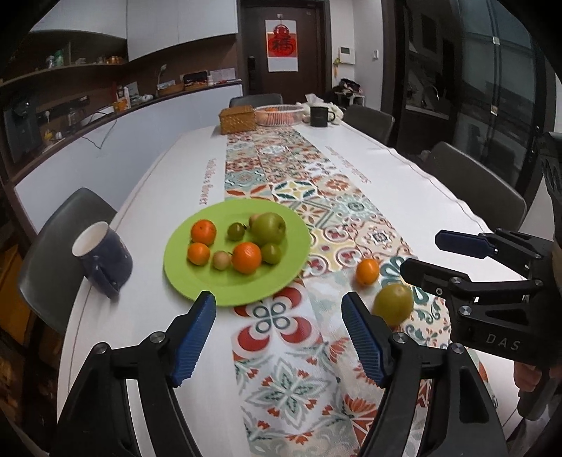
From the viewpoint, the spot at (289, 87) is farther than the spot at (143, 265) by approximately one hundred sixty-seven centimetres.
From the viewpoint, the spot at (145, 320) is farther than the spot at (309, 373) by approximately four centimetres.
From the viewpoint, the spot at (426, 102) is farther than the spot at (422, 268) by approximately one hundred seventy-nine centimetres.
